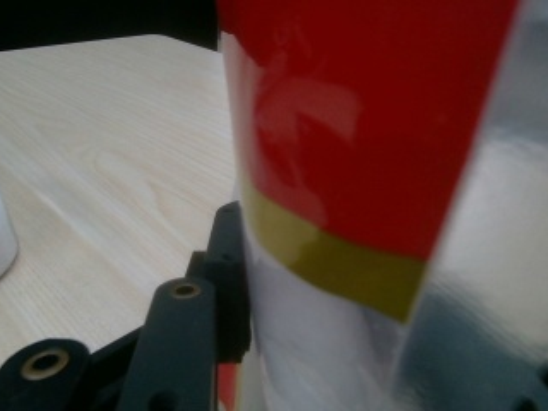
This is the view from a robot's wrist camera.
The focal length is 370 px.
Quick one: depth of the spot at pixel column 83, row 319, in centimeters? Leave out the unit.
18.0

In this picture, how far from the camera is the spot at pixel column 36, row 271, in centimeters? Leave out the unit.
20.1

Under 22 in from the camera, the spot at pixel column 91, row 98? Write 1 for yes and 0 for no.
1

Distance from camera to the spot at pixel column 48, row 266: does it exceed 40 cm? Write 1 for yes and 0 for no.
0

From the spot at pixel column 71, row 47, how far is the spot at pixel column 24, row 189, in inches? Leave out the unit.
16.0

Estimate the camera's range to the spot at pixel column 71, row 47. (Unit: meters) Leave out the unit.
0.564

